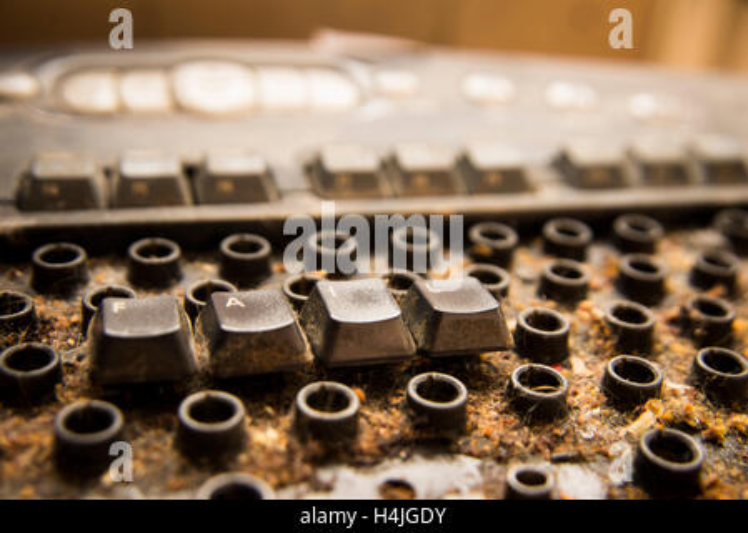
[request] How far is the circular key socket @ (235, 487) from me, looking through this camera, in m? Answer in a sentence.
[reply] The depth of the circular key socket @ (235, 487) is 0.184m.
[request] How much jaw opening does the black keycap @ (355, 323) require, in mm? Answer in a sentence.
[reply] To fit around the black keycap @ (355, 323), the fingers should spread 19mm.
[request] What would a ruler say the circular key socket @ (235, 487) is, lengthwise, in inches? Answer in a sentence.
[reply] Based on the photo, the length of the circular key socket @ (235, 487) is estimated at 0.4in.
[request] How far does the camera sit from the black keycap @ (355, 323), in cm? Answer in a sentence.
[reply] Seen from the camera, the black keycap @ (355, 323) lies at a depth of 20.7cm.
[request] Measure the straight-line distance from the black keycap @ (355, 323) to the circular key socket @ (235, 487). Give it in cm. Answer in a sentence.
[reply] A string stretched from the black keycap @ (355, 323) to the circular key socket @ (235, 487) would measure 3.7cm.
